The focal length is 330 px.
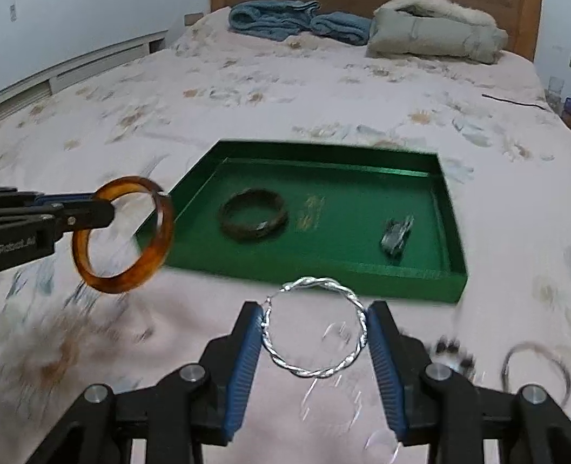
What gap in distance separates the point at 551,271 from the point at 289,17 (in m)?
1.445

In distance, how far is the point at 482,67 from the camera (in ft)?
3.100

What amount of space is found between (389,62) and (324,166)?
2.804 feet

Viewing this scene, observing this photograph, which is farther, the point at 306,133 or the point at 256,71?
the point at 256,71

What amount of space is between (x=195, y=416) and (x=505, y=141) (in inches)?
26.23

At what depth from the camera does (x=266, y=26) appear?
1298mm

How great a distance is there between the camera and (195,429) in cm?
6.6

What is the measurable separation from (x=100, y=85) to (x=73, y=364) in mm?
1154

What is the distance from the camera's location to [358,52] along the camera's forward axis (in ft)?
3.768

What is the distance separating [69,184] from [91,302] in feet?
0.886

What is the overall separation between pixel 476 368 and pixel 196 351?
20.5 cm

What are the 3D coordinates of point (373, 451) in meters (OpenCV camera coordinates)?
(0.050, 0.135, 0.165)

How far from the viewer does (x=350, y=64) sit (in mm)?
1003

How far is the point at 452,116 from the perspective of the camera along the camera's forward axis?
60.5 cm

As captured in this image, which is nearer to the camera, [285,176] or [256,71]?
[285,176]

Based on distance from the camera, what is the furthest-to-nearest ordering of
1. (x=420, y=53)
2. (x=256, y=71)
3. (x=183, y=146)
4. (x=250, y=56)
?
(x=250, y=56), (x=420, y=53), (x=256, y=71), (x=183, y=146)

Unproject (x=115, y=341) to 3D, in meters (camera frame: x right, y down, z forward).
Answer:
(-0.140, 0.089, 0.235)

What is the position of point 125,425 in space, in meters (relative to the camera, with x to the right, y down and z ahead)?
(-0.042, 0.049, 0.067)

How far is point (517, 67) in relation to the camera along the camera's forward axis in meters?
0.939

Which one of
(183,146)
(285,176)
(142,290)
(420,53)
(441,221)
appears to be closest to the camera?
(142,290)

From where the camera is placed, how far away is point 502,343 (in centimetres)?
20.8

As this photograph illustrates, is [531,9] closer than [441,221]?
No

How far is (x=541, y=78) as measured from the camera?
1.169 m
